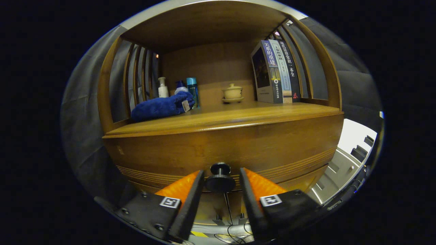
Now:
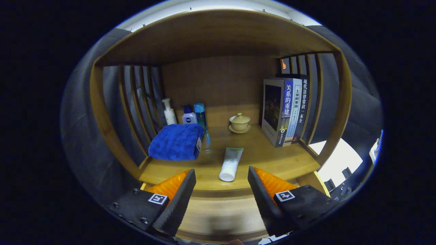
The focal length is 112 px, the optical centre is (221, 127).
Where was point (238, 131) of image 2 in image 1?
[231, 99]
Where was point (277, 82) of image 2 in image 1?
[257, 46]
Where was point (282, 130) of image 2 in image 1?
[275, 81]
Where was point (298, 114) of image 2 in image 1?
[286, 66]
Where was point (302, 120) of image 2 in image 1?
[294, 75]
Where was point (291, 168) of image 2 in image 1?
[301, 109]
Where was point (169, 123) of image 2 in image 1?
[160, 96]
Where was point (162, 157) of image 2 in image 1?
[142, 113]
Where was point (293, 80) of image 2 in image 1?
[269, 40]
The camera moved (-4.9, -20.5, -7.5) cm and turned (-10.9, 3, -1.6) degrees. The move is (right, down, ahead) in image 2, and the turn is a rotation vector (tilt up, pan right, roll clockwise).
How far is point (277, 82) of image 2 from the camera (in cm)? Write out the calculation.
Match in image 1: (257, 46)
Lens distortion: too large to triangulate
Estimated depth ≈ 29.1 cm
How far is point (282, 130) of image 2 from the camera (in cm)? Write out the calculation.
Match in image 1: (275, 81)
Lens distortion: too large to triangulate
Estimated depth ≈ 31.6 cm
